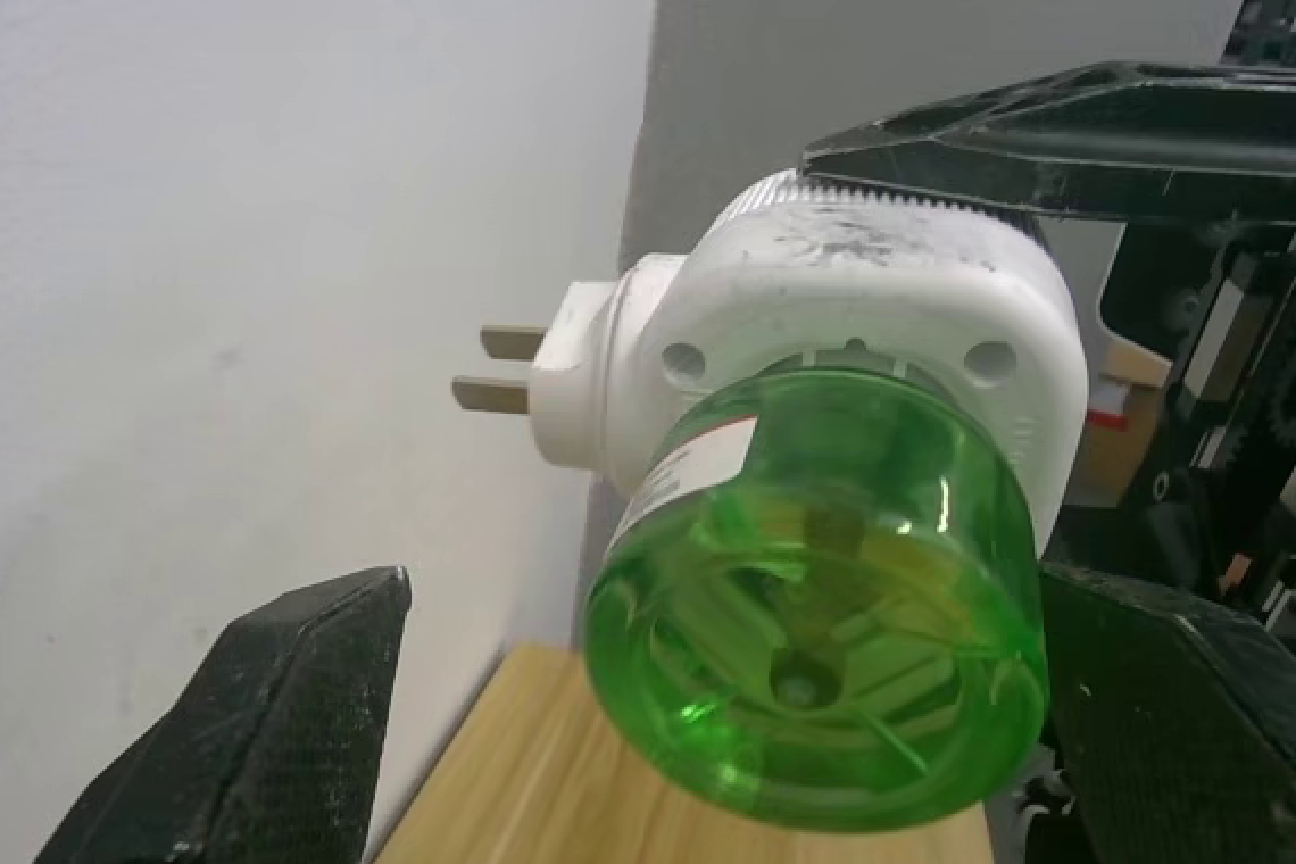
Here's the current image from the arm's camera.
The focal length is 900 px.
Could you tell me whether the green liquid bottle would fit into a gap 62 mm wide? Reply YES or NO.

YES

The green liquid bottle — depth?

79 mm

